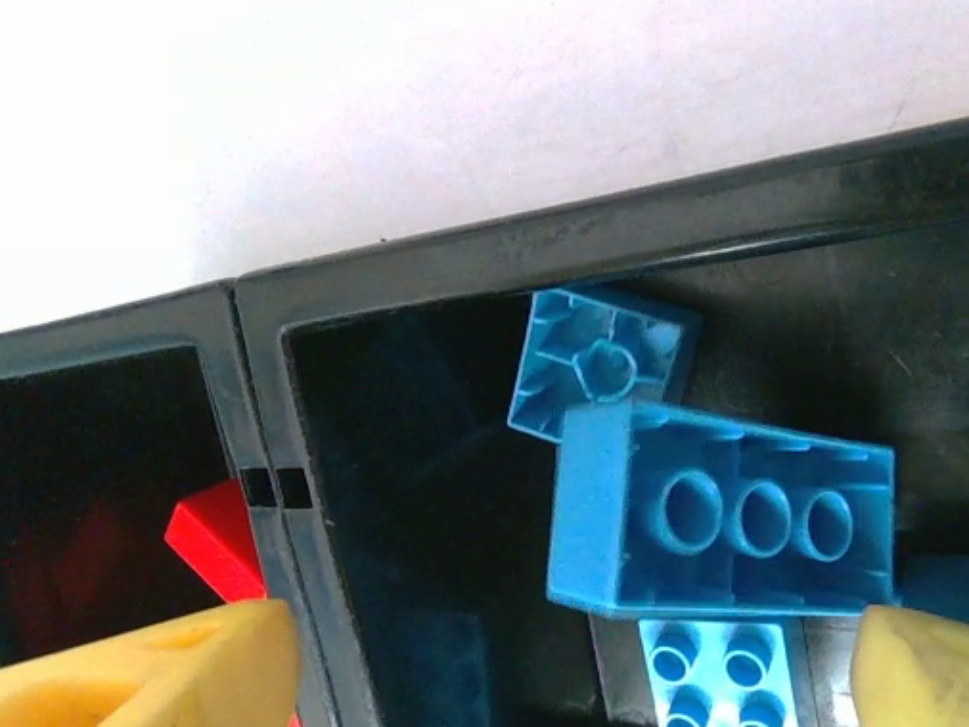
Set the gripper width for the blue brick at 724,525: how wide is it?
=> 33mm wide.
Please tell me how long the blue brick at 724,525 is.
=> It comes to about 62mm.
